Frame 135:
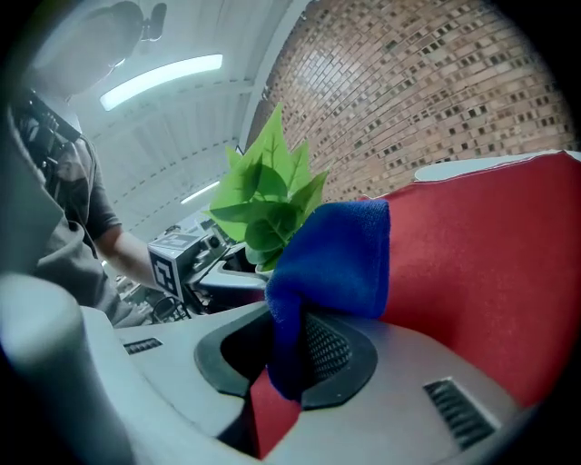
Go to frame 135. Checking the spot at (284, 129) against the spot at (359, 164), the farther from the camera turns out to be the spot at (284, 129).
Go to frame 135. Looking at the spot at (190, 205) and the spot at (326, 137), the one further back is the spot at (190, 205).
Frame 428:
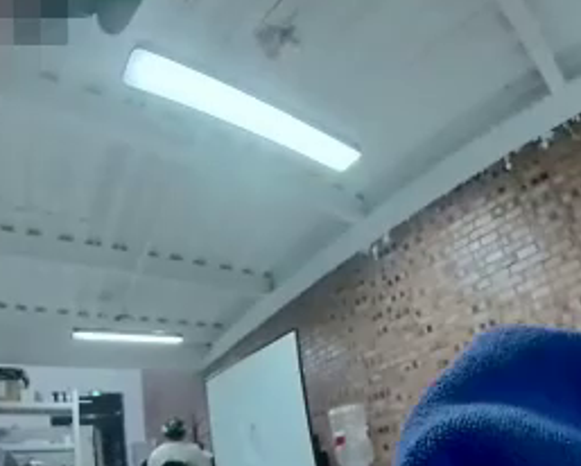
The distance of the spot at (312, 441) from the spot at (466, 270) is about 1.40 m.
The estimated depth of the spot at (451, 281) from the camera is 2.03 m.
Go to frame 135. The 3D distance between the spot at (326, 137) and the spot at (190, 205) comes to 4.84 m.
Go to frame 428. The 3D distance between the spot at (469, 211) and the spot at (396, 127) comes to 0.84 m.
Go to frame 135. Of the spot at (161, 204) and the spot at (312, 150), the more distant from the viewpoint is the spot at (161, 204).
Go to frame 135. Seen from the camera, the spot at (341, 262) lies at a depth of 0.09 m.
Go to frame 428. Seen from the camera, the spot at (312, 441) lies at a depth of 1.61 m.
